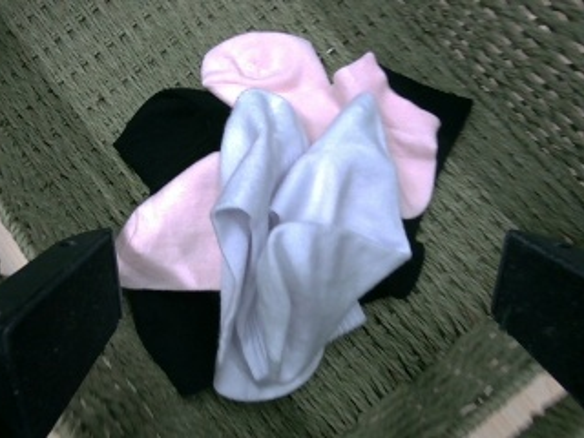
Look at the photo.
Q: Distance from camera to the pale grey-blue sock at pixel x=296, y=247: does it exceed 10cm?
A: yes
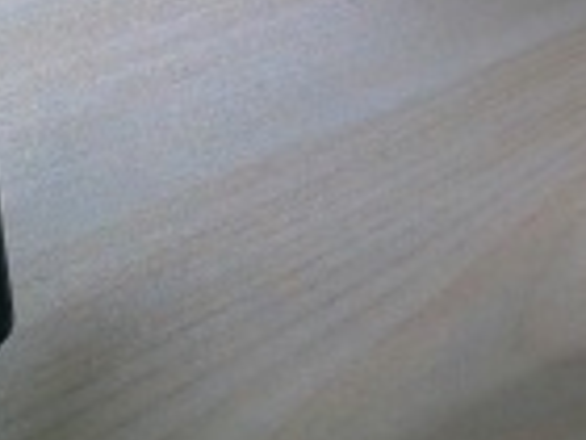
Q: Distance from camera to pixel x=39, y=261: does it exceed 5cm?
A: yes
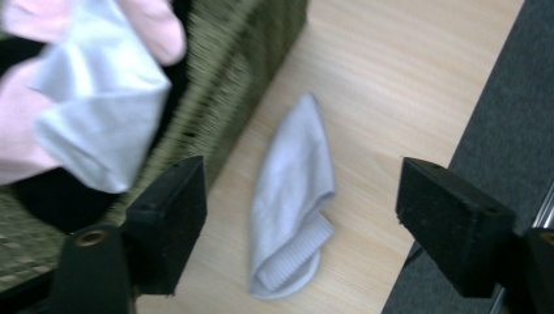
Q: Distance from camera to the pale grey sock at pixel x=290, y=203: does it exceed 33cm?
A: no
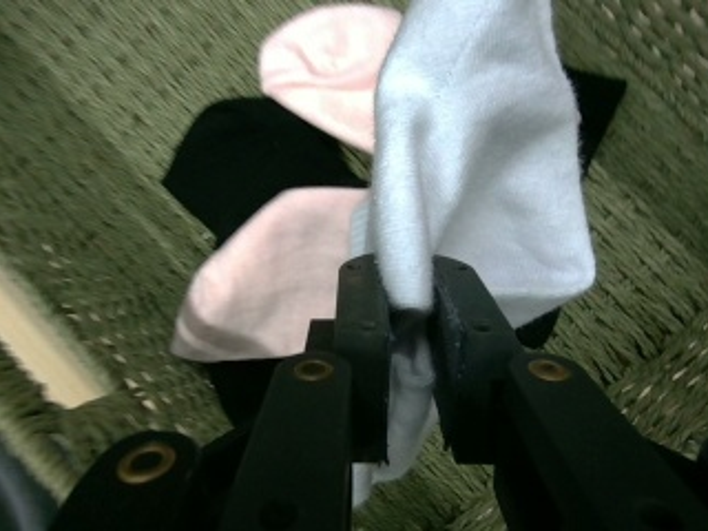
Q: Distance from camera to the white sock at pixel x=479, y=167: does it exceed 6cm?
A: yes
